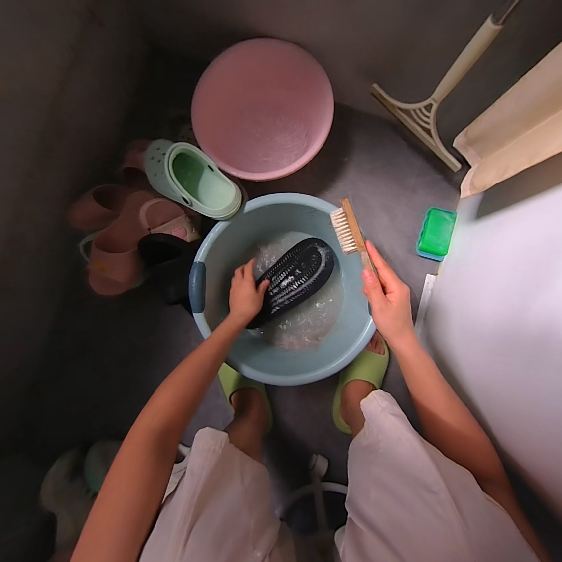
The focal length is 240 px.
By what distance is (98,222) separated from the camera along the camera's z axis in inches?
25.40

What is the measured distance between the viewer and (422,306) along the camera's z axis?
61.4 centimetres

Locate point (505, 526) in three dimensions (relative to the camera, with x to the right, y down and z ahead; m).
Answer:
(0.183, 0.201, 0.197)

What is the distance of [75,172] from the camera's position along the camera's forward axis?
1.927ft

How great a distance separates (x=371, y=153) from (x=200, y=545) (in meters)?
0.755

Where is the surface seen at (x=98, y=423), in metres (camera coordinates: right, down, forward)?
(-0.489, 0.381, 0.643)

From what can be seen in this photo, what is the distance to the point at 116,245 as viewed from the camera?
1.639 feet

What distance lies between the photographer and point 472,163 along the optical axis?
1.413 ft

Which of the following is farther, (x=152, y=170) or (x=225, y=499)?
(x=152, y=170)

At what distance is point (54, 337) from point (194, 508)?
0.710 m

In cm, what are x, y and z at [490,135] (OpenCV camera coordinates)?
(33.0, -22.9, 38.0)

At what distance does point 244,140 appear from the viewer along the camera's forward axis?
612 millimetres

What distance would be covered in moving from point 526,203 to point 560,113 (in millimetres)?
134

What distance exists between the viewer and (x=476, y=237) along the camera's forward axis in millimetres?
494

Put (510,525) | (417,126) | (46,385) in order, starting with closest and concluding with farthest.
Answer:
(510,525)
(417,126)
(46,385)

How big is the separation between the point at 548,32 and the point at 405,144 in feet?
0.941

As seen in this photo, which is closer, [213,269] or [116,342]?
[213,269]

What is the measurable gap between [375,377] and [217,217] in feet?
1.616

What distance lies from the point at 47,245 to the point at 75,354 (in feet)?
1.133

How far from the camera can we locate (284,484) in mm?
594

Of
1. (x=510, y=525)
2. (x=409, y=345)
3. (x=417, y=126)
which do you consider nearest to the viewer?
(x=510, y=525)

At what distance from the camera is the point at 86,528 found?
0.752 ft
